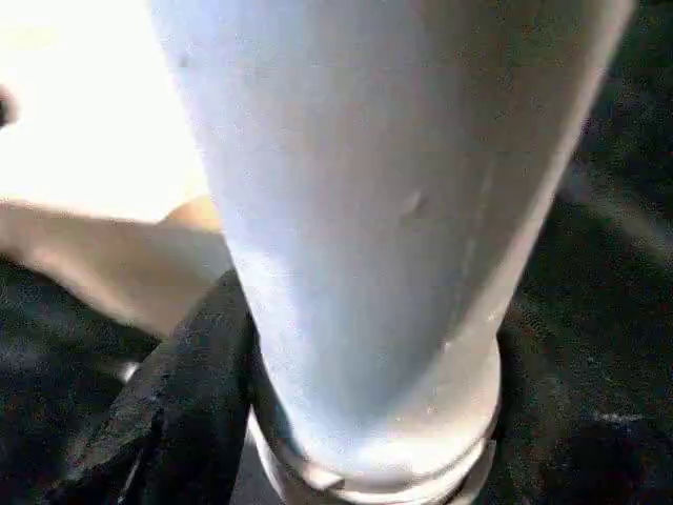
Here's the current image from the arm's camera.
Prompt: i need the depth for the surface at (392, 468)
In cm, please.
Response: Around 7.7 cm.

